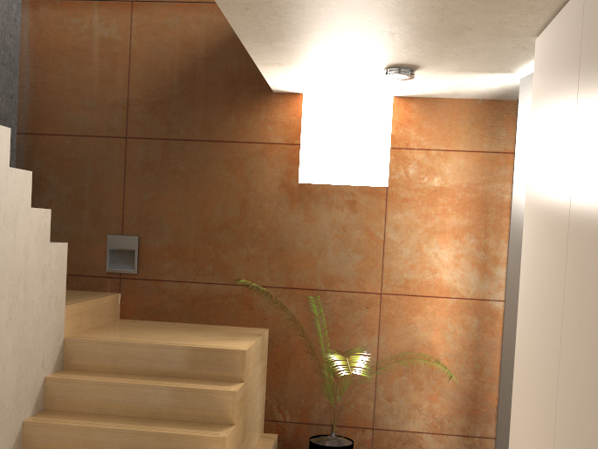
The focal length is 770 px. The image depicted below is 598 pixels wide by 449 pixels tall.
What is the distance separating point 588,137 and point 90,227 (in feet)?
12.1

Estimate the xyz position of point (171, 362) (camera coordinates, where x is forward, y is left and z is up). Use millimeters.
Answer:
(4290, 715, -776)

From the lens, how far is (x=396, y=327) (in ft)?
17.0

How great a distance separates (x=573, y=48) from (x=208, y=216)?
117 inches

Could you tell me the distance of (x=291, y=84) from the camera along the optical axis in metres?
4.96

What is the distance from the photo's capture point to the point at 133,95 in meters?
5.36

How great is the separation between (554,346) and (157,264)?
10.3 feet

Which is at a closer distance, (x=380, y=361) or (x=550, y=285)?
(x=550, y=285)

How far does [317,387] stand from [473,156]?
1.86 meters

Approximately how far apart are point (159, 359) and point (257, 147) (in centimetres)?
169

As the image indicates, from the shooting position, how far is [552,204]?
3.02m

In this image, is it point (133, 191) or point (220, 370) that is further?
point (133, 191)

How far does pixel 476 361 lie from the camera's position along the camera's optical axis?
5.13 m

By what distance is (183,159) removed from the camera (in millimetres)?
5321

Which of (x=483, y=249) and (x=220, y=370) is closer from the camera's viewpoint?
(x=220, y=370)

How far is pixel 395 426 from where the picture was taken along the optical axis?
517cm

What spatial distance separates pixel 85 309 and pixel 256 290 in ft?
3.49

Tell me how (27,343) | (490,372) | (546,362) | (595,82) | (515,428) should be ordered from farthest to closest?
1. (490,372)
2. (27,343)
3. (515,428)
4. (546,362)
5. (595,82)

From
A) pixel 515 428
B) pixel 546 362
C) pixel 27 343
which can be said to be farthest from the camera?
pixel 27 343

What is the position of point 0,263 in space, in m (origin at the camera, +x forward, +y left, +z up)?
(3.55, 1.38, -0.18)

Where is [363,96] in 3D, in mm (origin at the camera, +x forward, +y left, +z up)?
(5268, -432, 856)

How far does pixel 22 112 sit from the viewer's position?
5.42m

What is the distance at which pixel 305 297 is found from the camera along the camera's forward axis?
5234mm
